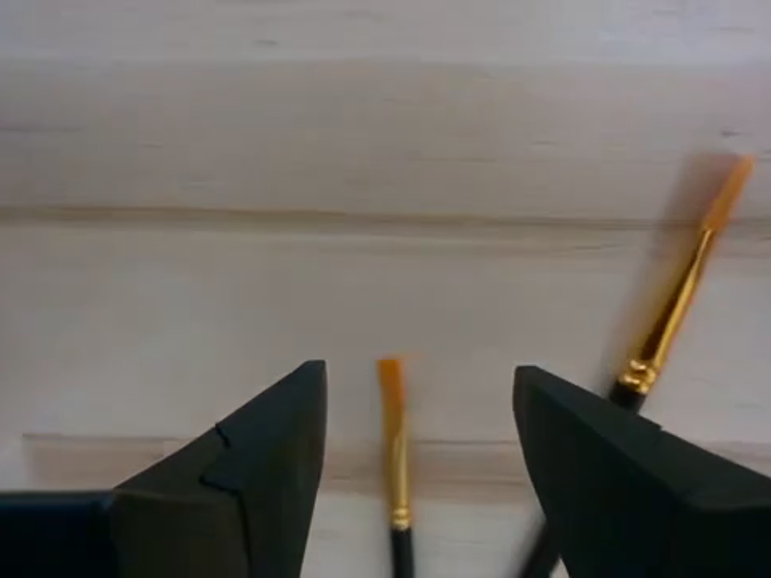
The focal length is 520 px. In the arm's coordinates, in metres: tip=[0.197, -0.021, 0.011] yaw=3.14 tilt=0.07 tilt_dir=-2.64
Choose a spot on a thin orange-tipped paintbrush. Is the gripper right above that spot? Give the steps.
Thin orange-tipped paintbrush: pixel (394, 458)
Going straight down, the gripper lands at: (414, 358)
Gap right in the image: about -0.005 m
Gap up in the image: about -0.027 m
Image right, in the arm's axes = (cos(yaw), sin(yaw)) = (cos(3.14), sin(3.14)) = (-1.000, 0.002)
Image up, in the arm's axes = (-sin(yaw), cos(yaw)) = (-0.002, -1.000)
Move = gap right * image right + gap up * image up = -0.005 * (-1.000, 0.002) + (-0.027) * (-0.002, -1.000) = (0.005, 0.027) m
Target = tip + move = (0.197, -0.021) + (0.005, 0.027) = (0.202, 0.006) m
Length of the move = sqrt(0.005^2 + 0.027^2) = 0.027 m
Lined up (within 0.02 m)? 0.027 >= 0.02, so no
